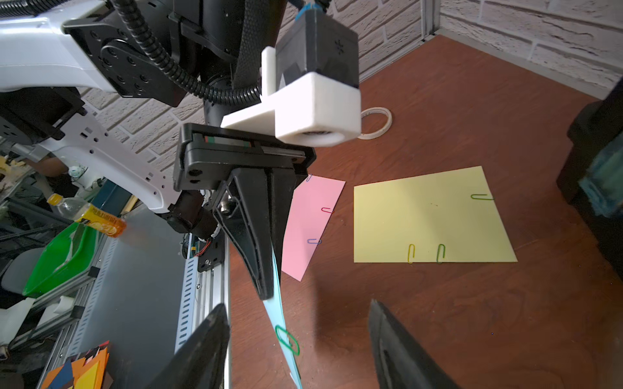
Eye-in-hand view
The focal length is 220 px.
> Seen from the camera, which direction should I sweep my arm to get from the green paperclip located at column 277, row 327 over to the tape roll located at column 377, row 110: left or right?
right
> If this photo were flipped left-to-right, would the green paperclip be to the left or right of the tape roll?
right
> Leaving out the nearer of the green paperclip and the tape roll to the camera, is the tape roll the one left?
yes
> Suppose someone insists the green paperclip is not closer to the camera than the tape roll. Are they right or wrong?
wrong
